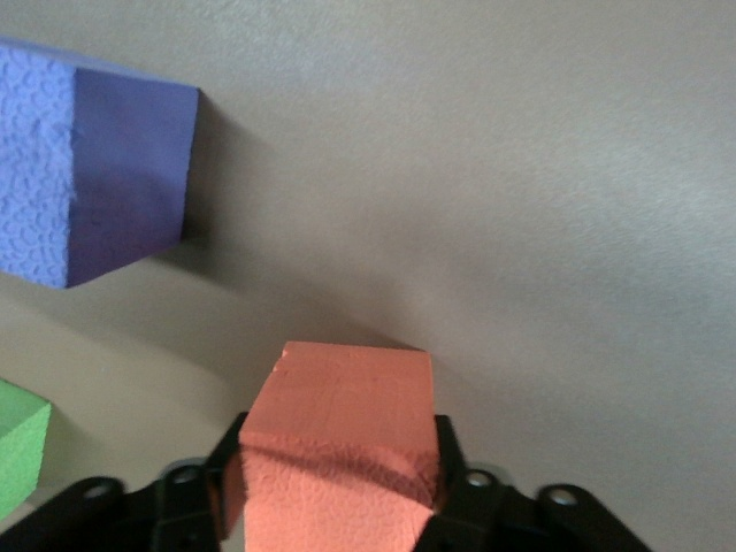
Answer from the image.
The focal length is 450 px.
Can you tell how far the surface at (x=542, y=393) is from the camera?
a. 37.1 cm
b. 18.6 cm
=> b. 18.6 cm
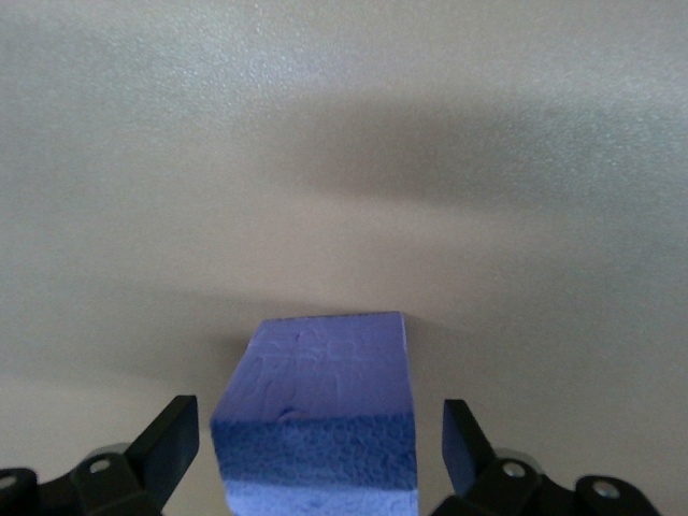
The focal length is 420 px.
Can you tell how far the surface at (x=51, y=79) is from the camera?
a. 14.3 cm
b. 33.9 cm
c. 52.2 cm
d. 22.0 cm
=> a. 14.3 cm
